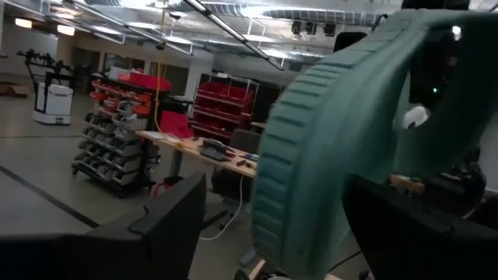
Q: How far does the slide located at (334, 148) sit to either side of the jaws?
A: 2.1 centimeters to the right
